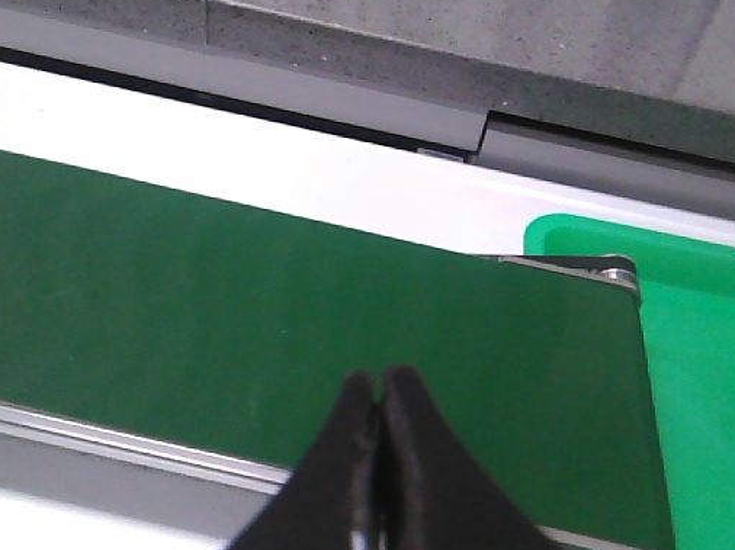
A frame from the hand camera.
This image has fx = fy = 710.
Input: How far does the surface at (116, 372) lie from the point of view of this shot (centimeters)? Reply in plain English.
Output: 30.6 cm, roughly.
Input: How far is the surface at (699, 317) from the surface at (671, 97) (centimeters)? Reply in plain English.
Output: That's roughly 15.5 cm.
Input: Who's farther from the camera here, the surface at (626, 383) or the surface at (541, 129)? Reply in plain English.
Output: the surface at (541, 129)
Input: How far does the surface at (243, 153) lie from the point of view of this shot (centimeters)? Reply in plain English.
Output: 53.6 cm or so.
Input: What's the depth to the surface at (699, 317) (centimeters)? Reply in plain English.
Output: Its depth is about 47.7 cm.
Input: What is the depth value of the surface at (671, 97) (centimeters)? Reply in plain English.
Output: Its depth is about 50.1 cm.
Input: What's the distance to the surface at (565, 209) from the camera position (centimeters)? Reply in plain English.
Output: That's 54.6 cm.
